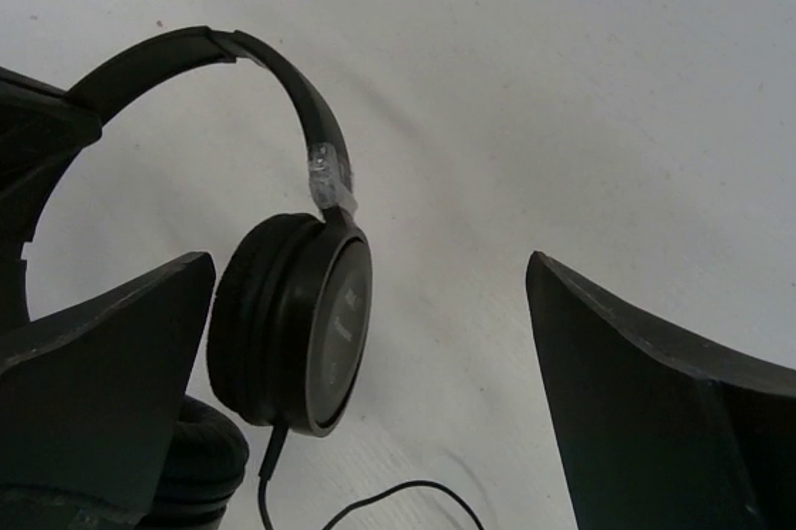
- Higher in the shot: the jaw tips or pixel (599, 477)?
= the jaw tips
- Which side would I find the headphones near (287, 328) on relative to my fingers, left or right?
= left
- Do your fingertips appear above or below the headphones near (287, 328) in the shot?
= above
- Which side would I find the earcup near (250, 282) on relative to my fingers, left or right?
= left
